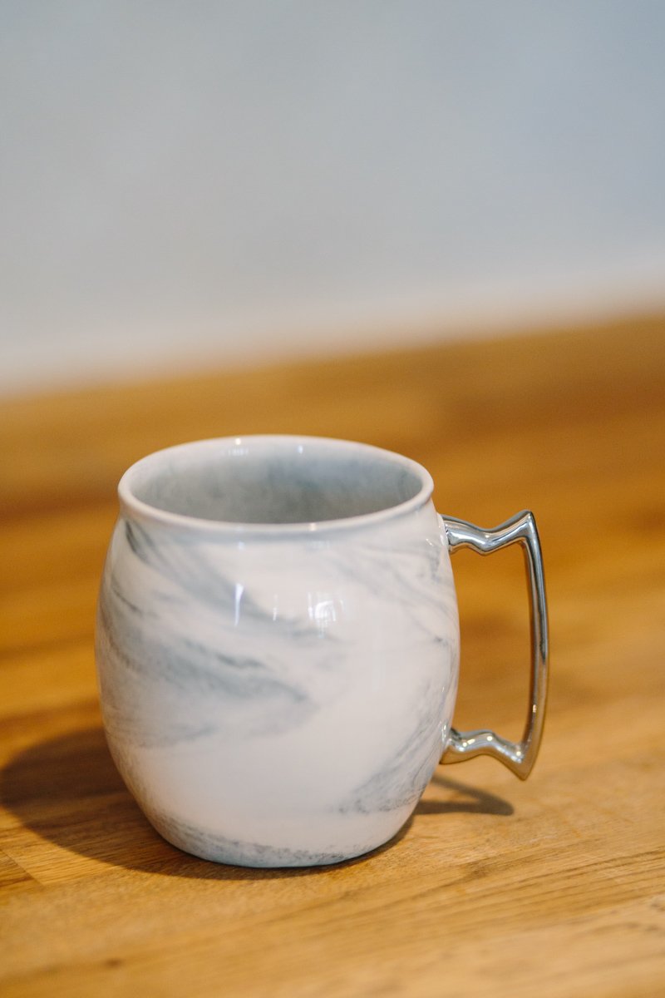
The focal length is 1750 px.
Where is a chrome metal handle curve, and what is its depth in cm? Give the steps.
Location: (539, 644)
Opposite edges: (509, 520), (513, 772)
Size in the image = √((513 − 509)² + (772 − 520)²) = 252 px
Actual size ≈ 7.0 cm
Distance from the camera = focal length × actual size ÷ size in the image = 1750 × 7.0 ÷ 252 = 48.6 cm
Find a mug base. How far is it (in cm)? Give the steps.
Location: (250, 849)
Opposite edges: (150, 823), (388, 842)
Size in the image = √((388 − 150)² + (842 − 823)²) = 239 px
Actual size ≈ 6.1 cm
Distance from the camera = focal length × actual size ÷ size in the image = 1750 × 6.1 ÷ 239 = 44.7 cm
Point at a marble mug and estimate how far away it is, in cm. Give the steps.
Location: (293, 644)
Opposite edges: (288, 436), (293, 863)
Size in the image = √((293 − 288)² + (863 − 436)²) = 427 px
Actual size ≈ 10.6 cm
Distance from the camera = focal length × actual size ÷ size in the image = 1750 × 10.6 ÷ 427 = 43.4 cm
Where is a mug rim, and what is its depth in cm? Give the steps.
Location: (270, 529)
Opposite edges: (118, 493), (431, 487)
Size in the image = √((431 − 118)² + (493 − 487)²) = 313 px
Actual size ≈ 7.9 cm
Distance from the camera = focal length × actual size ÷ size in the image = 1750 × 7.9 ÷ 313 = 44.2 cm
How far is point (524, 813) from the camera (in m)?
0.488
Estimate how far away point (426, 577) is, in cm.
44.3
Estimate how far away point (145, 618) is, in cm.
43.2
